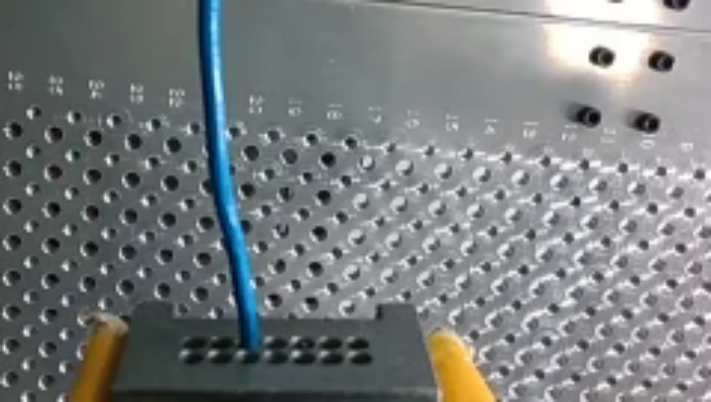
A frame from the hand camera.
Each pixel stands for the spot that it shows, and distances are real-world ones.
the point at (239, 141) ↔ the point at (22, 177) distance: 11 centimeters
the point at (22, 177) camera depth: 44 centimeters
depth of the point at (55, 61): 43 centimeters
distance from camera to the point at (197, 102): 44 centimeters
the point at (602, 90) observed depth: 46 centimeters
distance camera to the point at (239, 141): 45 centimeters
